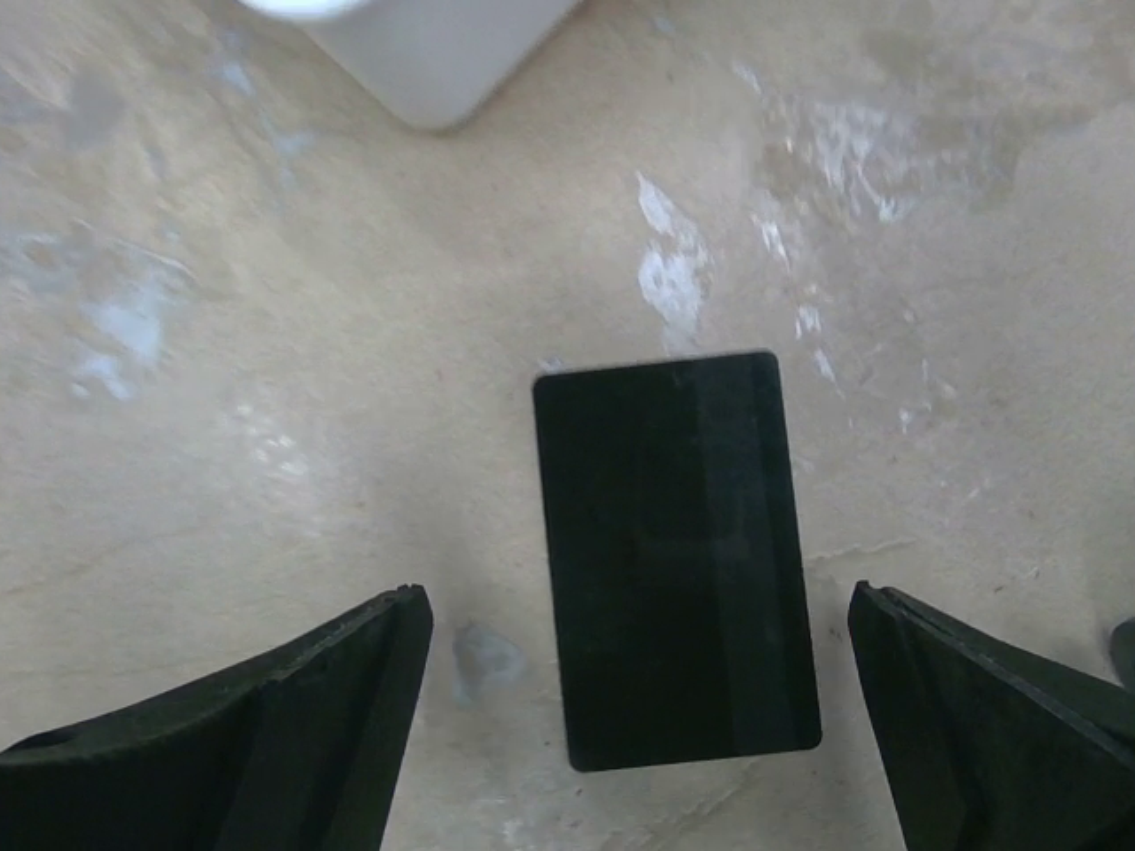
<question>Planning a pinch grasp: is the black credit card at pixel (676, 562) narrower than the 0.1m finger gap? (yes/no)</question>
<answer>yes</answer>
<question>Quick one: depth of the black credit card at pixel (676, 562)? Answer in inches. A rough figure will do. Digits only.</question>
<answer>6</answer>
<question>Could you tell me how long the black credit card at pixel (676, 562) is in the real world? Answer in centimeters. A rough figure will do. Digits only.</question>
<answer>8</answer>
